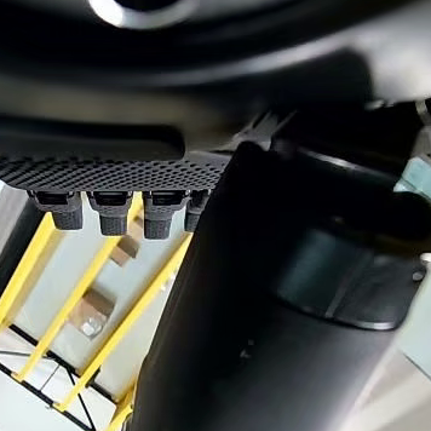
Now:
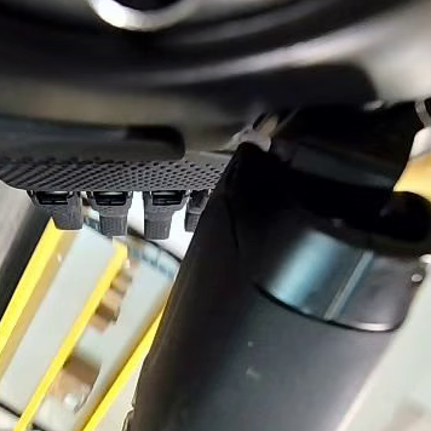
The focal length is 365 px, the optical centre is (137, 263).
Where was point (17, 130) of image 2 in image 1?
on the gripper
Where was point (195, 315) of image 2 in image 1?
on the gripper
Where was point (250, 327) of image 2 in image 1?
on the gripper
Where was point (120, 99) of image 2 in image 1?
on the gripper
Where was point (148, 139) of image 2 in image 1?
on the gripper
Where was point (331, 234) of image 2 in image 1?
on the gripper
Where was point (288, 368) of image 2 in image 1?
on the gripper
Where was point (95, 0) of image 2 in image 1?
on the gripper
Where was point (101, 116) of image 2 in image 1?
on the gripper
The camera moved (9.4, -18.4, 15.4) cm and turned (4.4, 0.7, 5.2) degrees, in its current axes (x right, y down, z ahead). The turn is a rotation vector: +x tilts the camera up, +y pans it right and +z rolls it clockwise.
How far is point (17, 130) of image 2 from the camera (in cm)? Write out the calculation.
Match in image 1: it moves with the camera, so can't triangulate
Depth by eye ≈ 5.8 cm
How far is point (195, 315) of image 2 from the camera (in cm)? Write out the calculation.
Match in image 1: it moves with the camera, so can't triangulate
Depth by eye ≈ 6.4 cm
